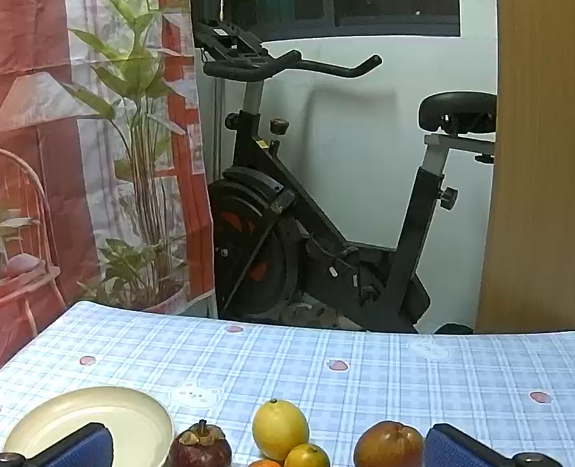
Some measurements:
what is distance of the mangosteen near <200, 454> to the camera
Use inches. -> Roughly 15.8 inches from the viewpoint.
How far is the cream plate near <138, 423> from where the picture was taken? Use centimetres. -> 49.7 centimetres from the camera.
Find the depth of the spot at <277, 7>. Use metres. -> Depth: 1.762 metres.
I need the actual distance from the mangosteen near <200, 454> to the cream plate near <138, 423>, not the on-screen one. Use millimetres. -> My estimate is 131 millimetres.
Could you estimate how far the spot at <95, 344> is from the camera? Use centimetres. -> Roughly 68.6 centimetres.
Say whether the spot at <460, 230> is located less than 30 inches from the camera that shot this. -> no
